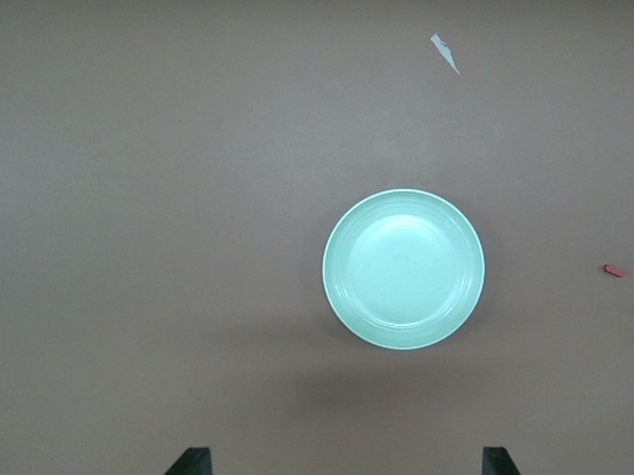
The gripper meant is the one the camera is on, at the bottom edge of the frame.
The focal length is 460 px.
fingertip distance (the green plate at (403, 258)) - 0.426 m.
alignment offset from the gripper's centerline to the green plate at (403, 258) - Right by 0.043 m; up by 0.058 m.
